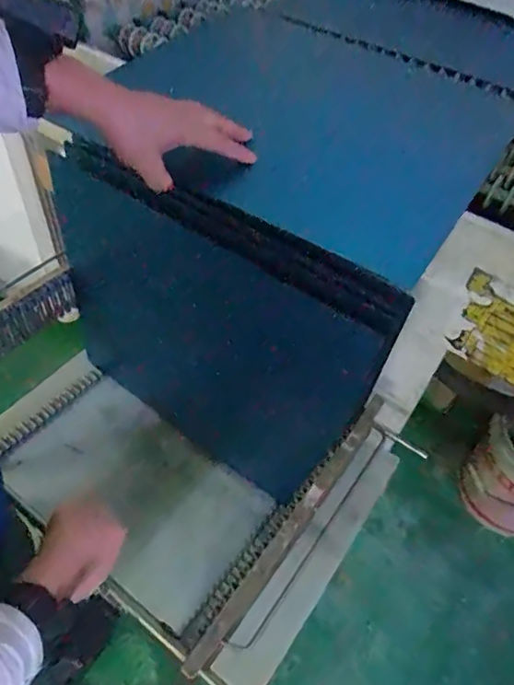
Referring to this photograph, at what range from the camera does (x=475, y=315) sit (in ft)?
2.063

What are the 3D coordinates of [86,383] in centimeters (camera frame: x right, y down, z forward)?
(-29.5, 7.1, 91.2)

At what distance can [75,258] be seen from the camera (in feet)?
2.567

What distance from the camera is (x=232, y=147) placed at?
1.891 feet

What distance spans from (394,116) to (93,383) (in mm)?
723

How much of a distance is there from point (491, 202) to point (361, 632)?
39.87 inches

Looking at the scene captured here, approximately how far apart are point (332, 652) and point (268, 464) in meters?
0.700

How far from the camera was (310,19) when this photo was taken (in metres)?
1.054

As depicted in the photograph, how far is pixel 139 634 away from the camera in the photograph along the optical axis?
3.842ft

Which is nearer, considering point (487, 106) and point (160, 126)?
point (160, 126)

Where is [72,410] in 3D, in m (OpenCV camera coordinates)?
(-0.312, 0.114, 0.894)

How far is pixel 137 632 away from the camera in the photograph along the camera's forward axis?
46.20 inches

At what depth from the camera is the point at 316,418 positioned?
69.5cm

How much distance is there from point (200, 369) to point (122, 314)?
0.147 metres

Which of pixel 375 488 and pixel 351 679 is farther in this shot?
pixel 351 679

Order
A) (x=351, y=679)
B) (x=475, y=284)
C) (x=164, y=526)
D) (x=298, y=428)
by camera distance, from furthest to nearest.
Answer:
(x=351, y=679), (x=164, y=526), (x=298, y=428), (x=475, y=284)

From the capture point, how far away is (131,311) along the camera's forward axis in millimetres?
797

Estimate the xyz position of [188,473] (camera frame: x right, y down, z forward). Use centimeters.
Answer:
(-11.7, 22.3, 89.8)

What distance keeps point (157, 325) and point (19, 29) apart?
0.426m

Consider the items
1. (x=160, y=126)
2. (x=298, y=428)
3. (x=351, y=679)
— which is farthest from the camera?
(x=351, y=679)

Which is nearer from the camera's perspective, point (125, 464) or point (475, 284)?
point (475, 284)

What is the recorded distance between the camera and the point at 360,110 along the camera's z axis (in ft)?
3.386

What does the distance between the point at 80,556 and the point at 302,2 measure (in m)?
1.095
